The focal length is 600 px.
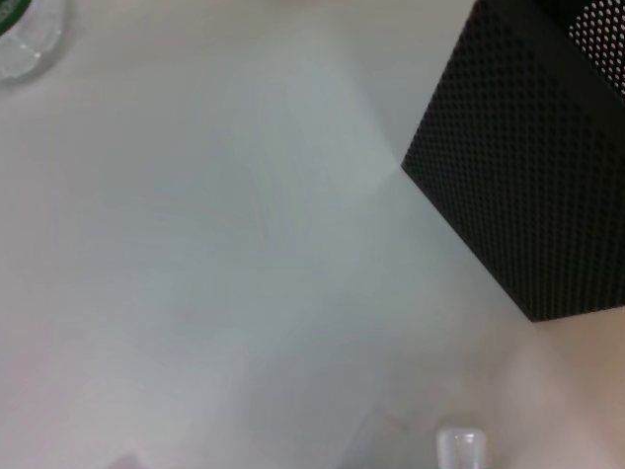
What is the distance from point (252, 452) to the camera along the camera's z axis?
19.6 cm

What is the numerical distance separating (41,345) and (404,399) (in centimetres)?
12.2

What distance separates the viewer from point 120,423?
0.649ft

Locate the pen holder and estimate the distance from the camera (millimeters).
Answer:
(529, 165), 141 millimeters

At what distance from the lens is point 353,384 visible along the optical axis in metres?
0.200

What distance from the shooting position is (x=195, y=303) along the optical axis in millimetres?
205

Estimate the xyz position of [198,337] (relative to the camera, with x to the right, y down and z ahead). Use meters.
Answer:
(-0.038, 0.035, 0.203)

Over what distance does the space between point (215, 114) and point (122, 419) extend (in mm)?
110

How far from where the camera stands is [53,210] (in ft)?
0.695

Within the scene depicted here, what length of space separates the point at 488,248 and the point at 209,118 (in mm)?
108

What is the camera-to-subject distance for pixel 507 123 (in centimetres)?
13.8

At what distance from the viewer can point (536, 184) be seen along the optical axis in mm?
143

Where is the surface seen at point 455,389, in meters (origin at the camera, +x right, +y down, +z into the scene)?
(0.048, 0.052, 0.199)

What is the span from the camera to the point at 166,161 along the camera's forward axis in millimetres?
215

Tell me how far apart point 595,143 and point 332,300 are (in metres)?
0.109
